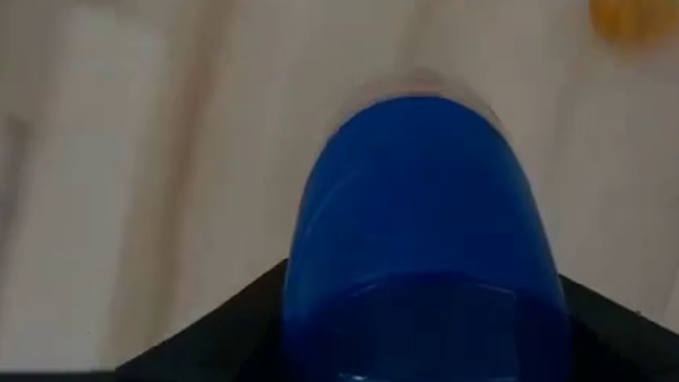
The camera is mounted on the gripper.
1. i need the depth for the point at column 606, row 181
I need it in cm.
From where the picture was taken, the point at column 606, row 181 is about 21cm away.
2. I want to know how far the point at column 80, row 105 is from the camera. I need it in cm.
In camera coordinates, the point at column 80, row 105 has a depth of 21cm.
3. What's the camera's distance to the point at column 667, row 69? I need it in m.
In camera coordinates, the point at column 667, row 69 has a depth of 0.20m.
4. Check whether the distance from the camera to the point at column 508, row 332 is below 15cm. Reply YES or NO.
YES
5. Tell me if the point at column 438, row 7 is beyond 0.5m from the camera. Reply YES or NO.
NO
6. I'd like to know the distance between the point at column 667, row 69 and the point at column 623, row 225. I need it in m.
From the point at column 667, row 69 to the point at column 623, row 225 it is 0.07m.
